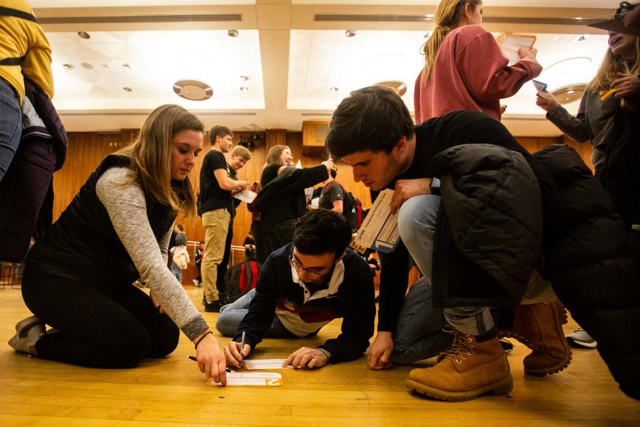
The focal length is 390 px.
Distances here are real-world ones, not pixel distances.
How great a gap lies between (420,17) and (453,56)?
2.89 metres

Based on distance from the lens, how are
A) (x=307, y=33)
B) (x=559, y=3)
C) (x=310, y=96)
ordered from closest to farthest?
(x=559, y=3)
(x=307, y=33)
(x=310, y=96)

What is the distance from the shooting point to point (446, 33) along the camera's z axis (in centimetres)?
154

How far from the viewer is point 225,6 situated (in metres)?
3.72

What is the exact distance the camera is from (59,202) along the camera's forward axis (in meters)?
7.55

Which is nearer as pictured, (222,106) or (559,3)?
(559,3)

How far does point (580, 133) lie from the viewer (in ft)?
5.89

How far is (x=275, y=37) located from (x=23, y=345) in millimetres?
3767

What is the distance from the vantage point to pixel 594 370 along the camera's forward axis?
1.21m

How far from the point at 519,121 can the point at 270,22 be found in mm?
4853

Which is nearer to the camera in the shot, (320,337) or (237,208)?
(320,337)

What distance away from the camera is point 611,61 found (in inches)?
62.5

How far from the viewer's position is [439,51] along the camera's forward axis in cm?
146

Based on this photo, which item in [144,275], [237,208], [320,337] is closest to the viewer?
[144,275]

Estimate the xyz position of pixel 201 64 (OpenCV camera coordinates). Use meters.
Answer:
(-1.56, -1.97, 5.11)

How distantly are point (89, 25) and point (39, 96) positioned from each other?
363 cm

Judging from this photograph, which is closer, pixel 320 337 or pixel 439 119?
pixel 439 119

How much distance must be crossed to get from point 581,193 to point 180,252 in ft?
19.8

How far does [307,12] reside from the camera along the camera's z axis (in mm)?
3779

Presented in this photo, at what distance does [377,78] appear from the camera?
5.44 m

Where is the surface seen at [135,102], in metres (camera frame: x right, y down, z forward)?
(-3.04, -1.83, 6.36)

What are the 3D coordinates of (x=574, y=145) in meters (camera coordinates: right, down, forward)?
(4.76, -1.27, 7.23)

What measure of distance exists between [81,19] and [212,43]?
134 cm
